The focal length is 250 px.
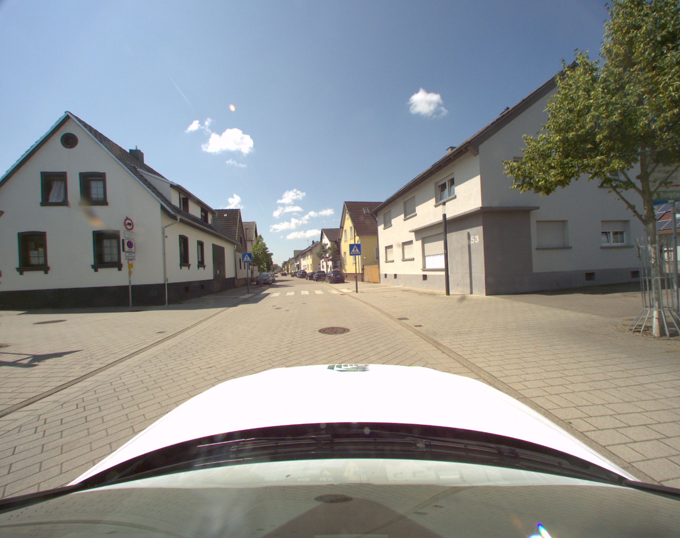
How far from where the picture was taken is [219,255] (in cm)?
2194

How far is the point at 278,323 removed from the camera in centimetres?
748

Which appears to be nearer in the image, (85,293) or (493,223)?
(493,223)

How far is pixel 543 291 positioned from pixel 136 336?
15.0m

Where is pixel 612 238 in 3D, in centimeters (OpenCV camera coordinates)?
(1334, -143, 1267)

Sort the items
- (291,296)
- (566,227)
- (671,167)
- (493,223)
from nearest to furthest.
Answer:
(671,167), (493,223), (566,227), (291,296)

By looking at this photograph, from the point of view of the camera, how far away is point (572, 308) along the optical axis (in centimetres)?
765

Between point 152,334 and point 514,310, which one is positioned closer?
point 152,334

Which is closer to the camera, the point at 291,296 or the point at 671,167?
the point at 671,167

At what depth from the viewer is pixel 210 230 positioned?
17.5 m

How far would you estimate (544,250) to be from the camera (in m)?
11.7

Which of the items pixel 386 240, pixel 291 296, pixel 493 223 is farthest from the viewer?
pixel 386 240

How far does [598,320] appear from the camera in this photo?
239 inches

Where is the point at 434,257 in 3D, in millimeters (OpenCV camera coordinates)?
(5395, -571, 15387)

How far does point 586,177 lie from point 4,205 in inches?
862

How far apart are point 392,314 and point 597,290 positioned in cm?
955

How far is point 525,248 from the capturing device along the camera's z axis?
1153cm

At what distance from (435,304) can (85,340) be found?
34.2 feet

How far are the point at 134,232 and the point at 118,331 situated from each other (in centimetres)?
752

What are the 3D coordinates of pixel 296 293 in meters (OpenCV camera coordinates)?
(-3.32, 1.78, 17.66)

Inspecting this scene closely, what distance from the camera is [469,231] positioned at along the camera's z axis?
1196cm

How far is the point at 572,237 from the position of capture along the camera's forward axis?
39.4 feet

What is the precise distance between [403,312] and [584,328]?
437 cm
